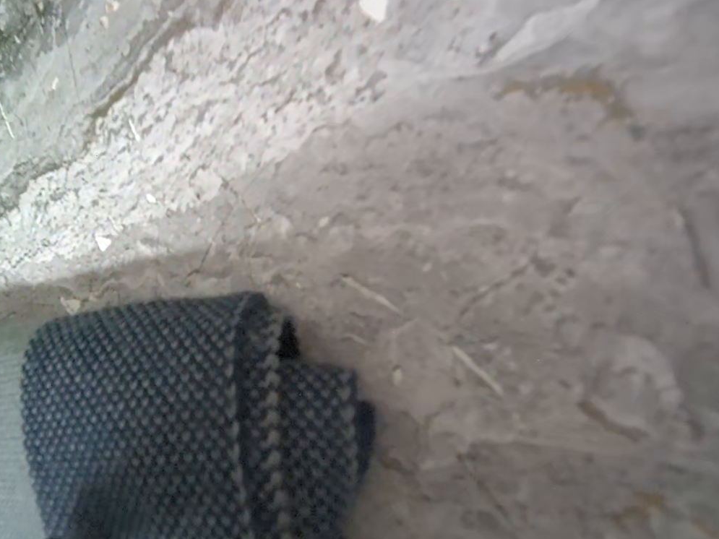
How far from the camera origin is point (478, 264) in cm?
9.3

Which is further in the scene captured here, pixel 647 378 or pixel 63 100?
pixel 63 100

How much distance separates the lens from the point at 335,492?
83 millimetres

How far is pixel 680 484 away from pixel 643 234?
34mm

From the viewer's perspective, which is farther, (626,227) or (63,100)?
(63,100)

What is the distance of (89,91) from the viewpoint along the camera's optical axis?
0.370ft

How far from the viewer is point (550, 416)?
9.1 centimetres

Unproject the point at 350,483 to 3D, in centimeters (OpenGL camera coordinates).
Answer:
(-0.2, -3.4, -8.4)

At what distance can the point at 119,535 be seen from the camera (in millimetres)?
79

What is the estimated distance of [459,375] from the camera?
9.4 cm

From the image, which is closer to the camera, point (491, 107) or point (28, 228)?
point (491, 107)

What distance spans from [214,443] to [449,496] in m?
0.043

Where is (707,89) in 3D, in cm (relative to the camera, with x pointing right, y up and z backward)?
(4.6, 2.3, -8.7)

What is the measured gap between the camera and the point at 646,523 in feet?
0.289

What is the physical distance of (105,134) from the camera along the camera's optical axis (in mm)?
112

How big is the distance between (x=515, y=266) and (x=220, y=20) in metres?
0.075

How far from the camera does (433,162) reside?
95 millimetres

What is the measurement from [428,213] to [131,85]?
0.075m

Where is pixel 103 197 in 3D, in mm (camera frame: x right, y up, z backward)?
(-64, 18, -112)

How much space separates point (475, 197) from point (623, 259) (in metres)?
0.022

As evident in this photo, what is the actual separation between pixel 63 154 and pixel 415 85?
0.089 m
